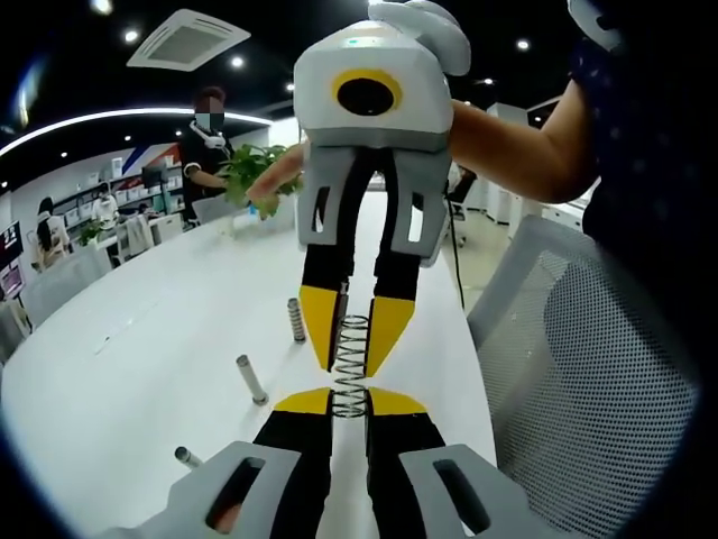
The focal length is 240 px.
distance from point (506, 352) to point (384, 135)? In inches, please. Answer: My estimate is 10.6 inches.
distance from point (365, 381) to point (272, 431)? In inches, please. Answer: My estimate is 6.6 inches.
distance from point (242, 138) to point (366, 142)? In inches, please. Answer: My estimate is 233.0 inches.
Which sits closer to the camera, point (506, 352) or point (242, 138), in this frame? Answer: Point (506, 352), I think.
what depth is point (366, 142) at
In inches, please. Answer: Estimated at 4.5 inches.
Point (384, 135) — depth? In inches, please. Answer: The camera is 4.1 inches from point (384, 135).
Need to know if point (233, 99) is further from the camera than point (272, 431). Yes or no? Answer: Yes.
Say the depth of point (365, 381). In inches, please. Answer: Depth: 8.6 inches.
